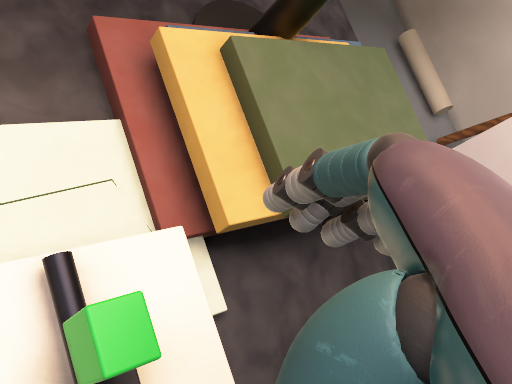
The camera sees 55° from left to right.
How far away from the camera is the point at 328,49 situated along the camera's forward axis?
23.79 inches

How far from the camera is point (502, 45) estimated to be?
7.646ft

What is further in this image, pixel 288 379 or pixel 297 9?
pixel 297 9

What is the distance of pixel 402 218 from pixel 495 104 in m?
2.589

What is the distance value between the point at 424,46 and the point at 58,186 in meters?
2.573

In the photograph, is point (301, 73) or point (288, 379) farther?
point (301, 73)

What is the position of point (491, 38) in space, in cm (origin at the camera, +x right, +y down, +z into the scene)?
(114.1, -74.4, 236.5)

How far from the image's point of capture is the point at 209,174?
0.464m

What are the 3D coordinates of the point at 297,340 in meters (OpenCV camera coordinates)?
(0.009, 0.034, 0.110)

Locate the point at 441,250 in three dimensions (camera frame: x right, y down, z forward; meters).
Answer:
(0.036, 0.011, 0.095)

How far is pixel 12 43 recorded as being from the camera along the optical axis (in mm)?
487

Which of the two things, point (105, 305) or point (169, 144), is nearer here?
point (105, 305)

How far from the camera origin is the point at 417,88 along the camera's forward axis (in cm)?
250.8

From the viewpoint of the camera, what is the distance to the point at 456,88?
2.533m

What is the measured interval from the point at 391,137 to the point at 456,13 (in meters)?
2.688

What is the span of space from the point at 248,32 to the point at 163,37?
152 mm

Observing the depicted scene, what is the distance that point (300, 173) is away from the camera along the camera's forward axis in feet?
0.621

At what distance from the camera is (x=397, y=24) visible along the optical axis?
2.662 meters

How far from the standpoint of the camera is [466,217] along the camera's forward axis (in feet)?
0.319

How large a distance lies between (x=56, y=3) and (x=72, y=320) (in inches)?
16.40

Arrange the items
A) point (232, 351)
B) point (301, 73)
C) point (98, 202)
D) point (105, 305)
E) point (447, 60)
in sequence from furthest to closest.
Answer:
point (447, 60)
point (301, 73)
point (232, 351)
point (98, 202)
point (105, 305)

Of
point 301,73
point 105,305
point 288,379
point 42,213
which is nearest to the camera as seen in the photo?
point 288,379

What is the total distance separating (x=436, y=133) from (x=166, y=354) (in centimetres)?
235.1
